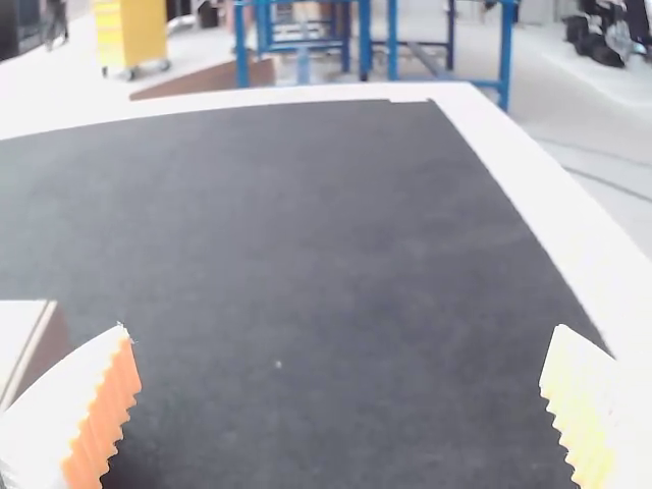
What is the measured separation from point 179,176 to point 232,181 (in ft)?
0.253

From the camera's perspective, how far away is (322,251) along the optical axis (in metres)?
0.513

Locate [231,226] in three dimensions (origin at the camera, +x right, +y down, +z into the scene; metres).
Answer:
(-0.103, -0.030, 0.560)

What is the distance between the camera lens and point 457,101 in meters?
0.964

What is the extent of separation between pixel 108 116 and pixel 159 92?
205.6cm

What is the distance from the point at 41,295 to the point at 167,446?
0.234 meters

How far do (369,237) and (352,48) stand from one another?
428.4 centimetres

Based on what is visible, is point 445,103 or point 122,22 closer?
point 445,103

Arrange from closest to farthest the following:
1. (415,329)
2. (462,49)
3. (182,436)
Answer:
(182,436) → (415,329) → (462,49)

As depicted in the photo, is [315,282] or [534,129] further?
[534,129]

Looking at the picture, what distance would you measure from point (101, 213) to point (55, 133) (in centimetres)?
42.9

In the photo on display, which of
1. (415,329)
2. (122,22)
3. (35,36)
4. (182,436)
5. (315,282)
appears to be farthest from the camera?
(35,36)

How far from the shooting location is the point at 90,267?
497mm

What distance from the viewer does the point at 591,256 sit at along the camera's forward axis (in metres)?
0.499

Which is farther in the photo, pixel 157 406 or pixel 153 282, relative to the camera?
pixel 153 282

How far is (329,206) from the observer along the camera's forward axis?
0.594 m

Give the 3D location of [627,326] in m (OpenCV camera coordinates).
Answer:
(0.242, 0.058, 0.401)

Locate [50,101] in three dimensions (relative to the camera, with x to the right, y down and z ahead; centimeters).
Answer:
(-249.2, -136.9, 416.4)

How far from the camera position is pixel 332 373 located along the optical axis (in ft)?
1.233

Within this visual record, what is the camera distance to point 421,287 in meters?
0.461

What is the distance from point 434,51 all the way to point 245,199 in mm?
4398

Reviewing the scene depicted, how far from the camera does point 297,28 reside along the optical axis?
4934mm

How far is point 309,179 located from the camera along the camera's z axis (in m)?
0.652
